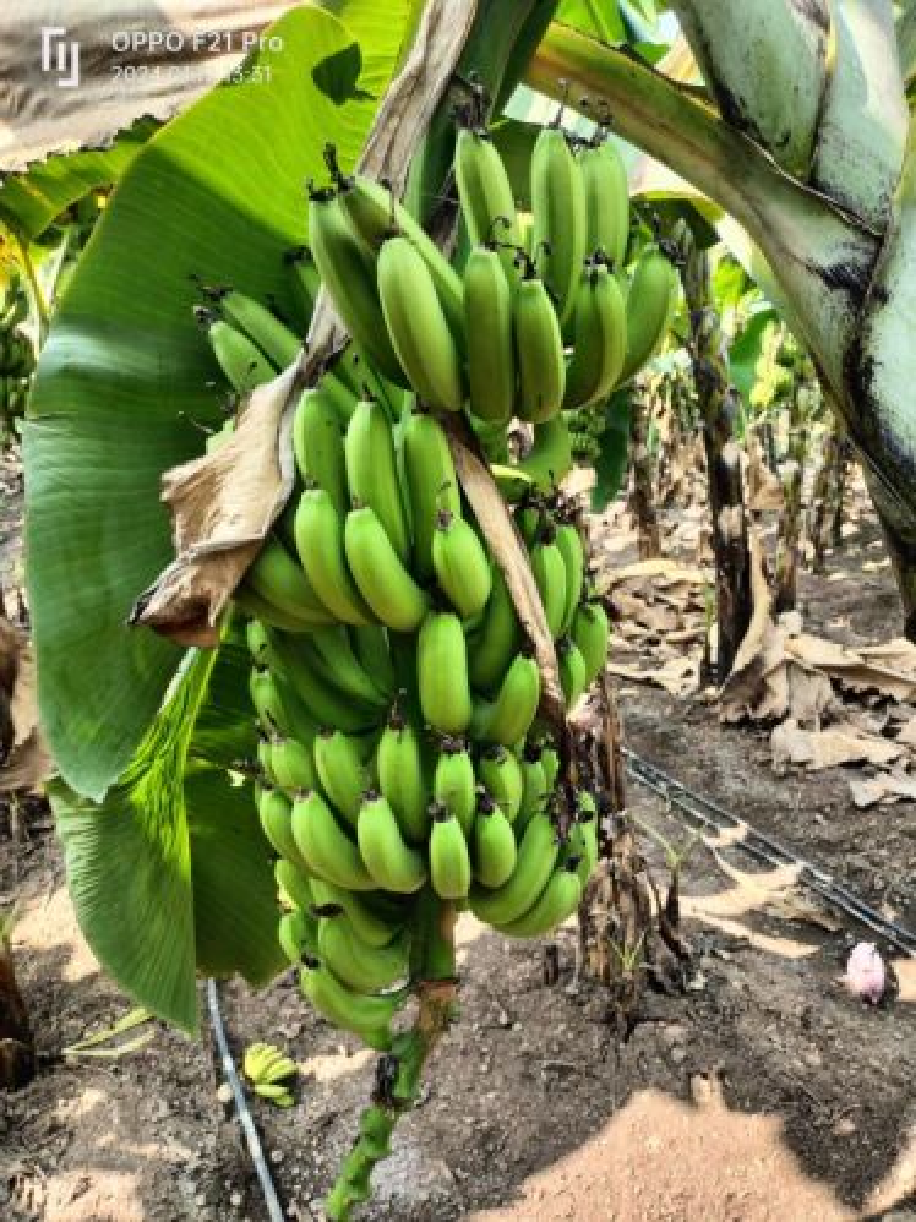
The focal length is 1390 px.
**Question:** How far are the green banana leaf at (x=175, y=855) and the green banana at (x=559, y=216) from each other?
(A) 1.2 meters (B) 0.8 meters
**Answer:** (B)

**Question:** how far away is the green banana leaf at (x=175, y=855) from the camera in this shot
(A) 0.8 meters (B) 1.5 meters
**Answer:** (B)

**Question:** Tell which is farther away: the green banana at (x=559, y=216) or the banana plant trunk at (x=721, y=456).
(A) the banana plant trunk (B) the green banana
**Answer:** (A)

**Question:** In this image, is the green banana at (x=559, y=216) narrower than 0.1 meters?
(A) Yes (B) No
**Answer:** (A)

